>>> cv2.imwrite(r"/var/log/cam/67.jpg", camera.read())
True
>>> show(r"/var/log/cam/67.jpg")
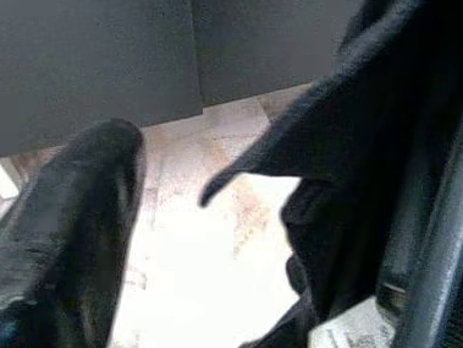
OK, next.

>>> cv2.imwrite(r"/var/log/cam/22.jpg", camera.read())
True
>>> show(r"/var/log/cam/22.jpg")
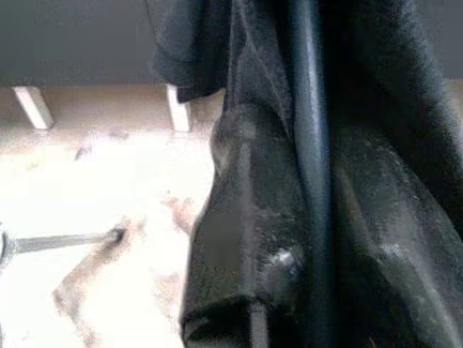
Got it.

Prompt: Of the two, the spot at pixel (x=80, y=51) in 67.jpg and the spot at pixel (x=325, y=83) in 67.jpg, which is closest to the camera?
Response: I'd say the spot at pixel (x=325, y=83) in 67.jpg.

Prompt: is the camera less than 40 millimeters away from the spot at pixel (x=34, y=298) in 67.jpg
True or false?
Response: False

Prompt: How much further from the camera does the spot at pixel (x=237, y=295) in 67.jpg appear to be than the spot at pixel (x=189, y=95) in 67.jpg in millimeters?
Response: Estimated 123 millimeters.

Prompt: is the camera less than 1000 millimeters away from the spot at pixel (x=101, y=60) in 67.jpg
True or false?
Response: True

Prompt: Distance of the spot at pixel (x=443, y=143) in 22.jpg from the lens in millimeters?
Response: Around 69 millimeters.

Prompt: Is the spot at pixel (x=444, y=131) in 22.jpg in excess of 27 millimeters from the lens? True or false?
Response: True

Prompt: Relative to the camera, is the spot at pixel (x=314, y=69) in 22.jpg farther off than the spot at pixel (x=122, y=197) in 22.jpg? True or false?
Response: False

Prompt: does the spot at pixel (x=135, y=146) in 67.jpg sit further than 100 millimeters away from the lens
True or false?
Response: False

